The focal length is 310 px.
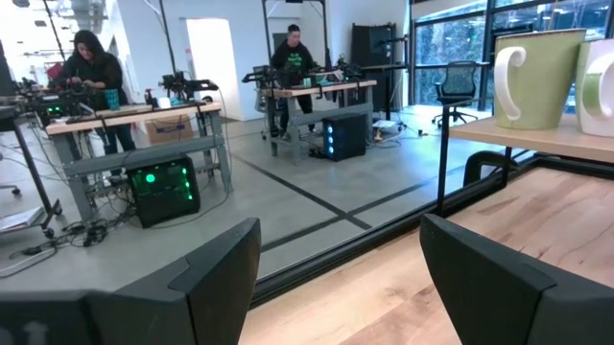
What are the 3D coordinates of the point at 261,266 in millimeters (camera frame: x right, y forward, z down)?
(-275, 1745, 512)

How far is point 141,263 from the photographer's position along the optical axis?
1910mm

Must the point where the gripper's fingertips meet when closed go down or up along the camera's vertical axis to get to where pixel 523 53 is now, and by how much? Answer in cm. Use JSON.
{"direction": "up", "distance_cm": 16.9}

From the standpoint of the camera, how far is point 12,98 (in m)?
2.150

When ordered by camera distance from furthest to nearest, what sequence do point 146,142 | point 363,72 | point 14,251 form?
1. point 363,72
2. point 146,142
3. point 14,251

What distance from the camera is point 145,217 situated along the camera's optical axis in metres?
2.366

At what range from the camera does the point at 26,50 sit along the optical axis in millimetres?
3455

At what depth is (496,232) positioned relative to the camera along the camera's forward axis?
44.5cm

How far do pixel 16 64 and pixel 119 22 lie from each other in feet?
4.133

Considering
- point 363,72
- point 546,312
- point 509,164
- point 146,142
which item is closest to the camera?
point 546,312

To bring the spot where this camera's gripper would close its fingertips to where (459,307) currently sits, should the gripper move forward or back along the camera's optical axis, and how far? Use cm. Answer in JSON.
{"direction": "back", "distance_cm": 2.6}

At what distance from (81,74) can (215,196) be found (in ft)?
5.133

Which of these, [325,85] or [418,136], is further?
[418,136]

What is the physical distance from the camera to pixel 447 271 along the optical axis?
3.48 inches

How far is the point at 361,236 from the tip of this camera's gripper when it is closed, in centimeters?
33.8

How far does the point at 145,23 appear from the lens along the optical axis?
14.407ft

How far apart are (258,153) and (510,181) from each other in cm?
360.2

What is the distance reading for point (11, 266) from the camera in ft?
6.411

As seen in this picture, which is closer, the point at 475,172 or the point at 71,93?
the point at 475,172

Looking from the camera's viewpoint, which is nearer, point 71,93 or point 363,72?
point 71,93

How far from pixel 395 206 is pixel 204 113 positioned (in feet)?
6.005

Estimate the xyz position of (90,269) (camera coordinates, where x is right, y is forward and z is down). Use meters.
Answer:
(-1.342, 1.880, 0.575)

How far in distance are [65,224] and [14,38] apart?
2.510 meters

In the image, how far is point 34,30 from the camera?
135.78 inches

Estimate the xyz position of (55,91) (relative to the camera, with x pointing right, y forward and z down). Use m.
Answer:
(-2.010, 2.422, -0.665)

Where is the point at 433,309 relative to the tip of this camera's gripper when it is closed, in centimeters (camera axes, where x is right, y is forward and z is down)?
(11.6, 20.8, 11.8)

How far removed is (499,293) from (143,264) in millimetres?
2179
